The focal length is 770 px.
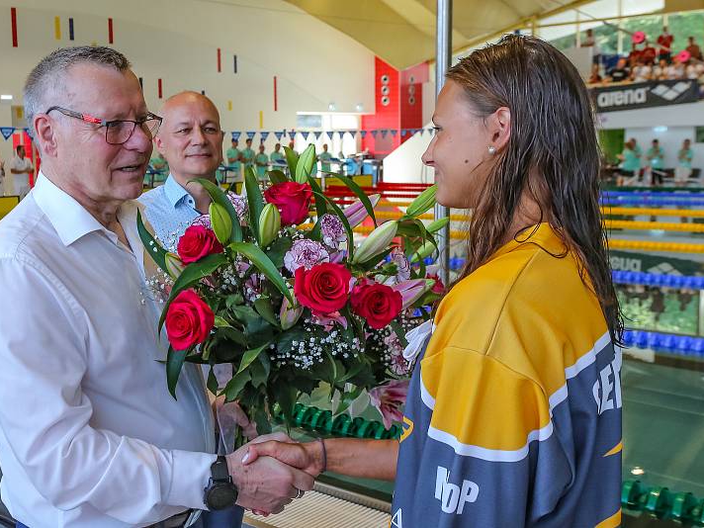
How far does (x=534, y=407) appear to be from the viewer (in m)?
1.02

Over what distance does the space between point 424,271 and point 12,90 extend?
14.1 metres

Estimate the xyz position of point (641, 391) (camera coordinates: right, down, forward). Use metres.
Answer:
(1.60, 0.70, 4.22)

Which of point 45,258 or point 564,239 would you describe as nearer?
point 564,239

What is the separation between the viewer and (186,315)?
128 cm

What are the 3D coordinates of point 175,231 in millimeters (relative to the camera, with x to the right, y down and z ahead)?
(-344, -63, 1499)

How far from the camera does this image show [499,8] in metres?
11.8

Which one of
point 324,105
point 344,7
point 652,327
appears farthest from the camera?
point 324,105

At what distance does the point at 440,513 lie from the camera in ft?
3.47

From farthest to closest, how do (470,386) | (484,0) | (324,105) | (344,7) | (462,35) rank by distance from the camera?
1. (324,105)
2. (344,7)
3. (484,0)
4. (462,35)
5. (470,386)

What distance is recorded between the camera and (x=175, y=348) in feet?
4.29

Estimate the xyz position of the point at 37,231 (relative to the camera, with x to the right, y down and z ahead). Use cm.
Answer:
(-58, -6, 142)

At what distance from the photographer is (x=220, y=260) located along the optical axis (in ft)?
4.40

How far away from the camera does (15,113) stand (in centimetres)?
1410

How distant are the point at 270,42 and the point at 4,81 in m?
6.39

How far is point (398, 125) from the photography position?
19552mm

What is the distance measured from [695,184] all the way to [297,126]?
9385 millimetres

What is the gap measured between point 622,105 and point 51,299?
18.8 m

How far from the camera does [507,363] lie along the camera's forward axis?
100 cm

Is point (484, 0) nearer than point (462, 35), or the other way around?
point (462, 35)

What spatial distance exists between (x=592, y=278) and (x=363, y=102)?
1957 cm

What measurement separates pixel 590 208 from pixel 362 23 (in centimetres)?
1654

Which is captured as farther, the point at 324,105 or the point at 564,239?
the point at 324,105
